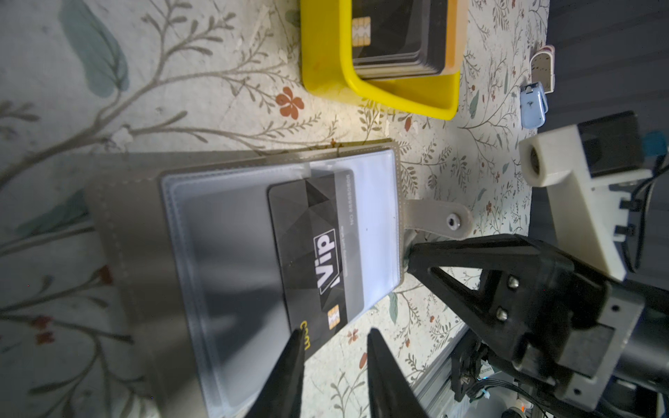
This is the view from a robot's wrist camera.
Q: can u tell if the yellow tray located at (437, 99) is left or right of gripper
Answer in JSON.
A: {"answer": "right"}
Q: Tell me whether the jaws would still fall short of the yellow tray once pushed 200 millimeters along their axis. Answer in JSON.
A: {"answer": false}
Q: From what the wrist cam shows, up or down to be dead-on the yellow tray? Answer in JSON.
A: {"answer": "up"}
